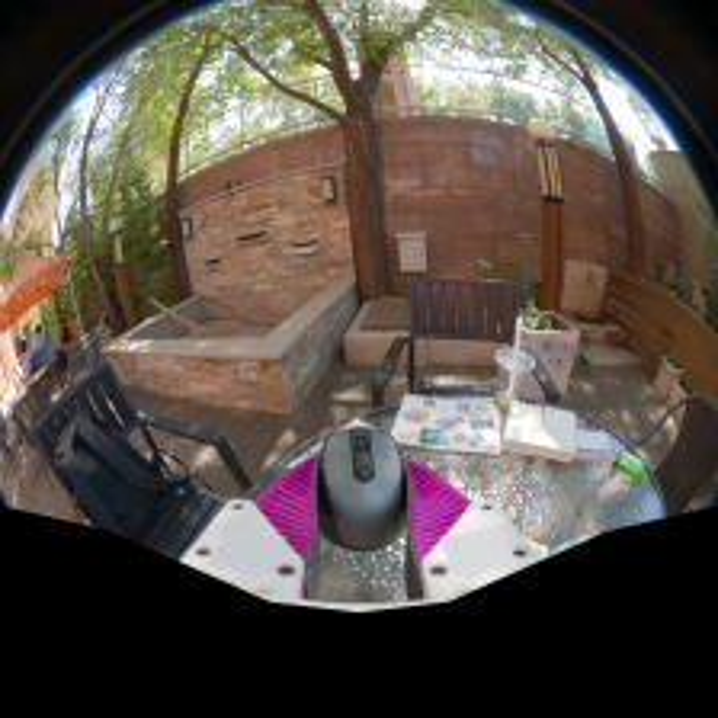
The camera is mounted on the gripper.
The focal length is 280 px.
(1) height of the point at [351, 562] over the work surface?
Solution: 0 inches
